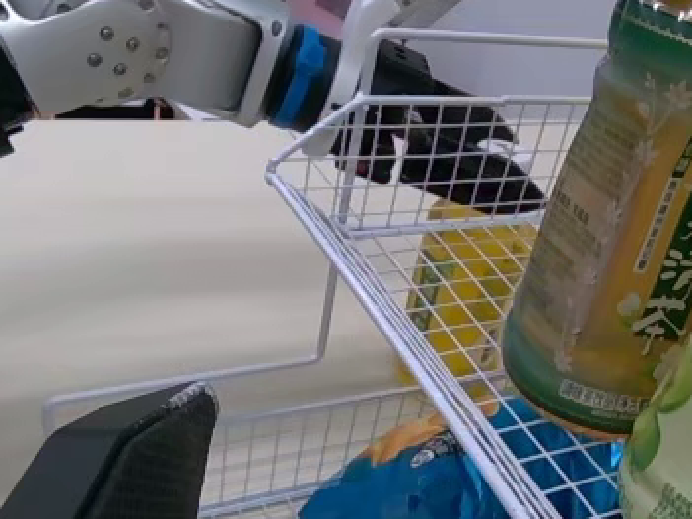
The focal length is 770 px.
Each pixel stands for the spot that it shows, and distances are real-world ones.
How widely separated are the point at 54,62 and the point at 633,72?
0.762ft

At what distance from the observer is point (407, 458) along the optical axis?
26.8 centimetres

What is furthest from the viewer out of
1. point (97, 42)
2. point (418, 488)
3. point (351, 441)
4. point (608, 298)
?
point (351, 441)

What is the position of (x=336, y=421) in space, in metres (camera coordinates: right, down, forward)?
(-0.005, 0.087, 0.409)

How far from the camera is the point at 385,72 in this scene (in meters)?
0.36

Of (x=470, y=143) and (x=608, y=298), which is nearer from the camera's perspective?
(x=608, y=298)

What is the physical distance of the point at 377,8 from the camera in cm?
34.4

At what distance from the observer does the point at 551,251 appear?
0.679 feet

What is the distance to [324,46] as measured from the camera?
1.164 ft

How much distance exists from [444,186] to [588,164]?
0.17 metres

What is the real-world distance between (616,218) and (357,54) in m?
0.19

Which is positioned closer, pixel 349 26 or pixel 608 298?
pixel 608 298

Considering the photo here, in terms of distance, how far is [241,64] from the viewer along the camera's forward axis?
0.35 meters

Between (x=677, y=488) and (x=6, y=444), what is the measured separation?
0.32 meters

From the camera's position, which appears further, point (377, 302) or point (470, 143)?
point (470, 143)

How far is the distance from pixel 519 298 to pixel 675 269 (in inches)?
1.97

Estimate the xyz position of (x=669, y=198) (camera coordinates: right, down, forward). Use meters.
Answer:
(0.075, -0.014, 0.175)

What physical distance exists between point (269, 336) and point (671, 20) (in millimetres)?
335

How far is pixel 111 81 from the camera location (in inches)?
13.17

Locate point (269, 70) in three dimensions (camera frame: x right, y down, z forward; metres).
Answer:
(-0.033, -0.081, 0.350)

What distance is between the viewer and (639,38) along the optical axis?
0.564 feet

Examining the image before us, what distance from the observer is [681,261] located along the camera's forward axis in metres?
0.18

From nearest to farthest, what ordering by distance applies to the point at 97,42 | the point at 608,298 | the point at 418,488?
the point at 608,298
the point at 418,488
the point at 97,42
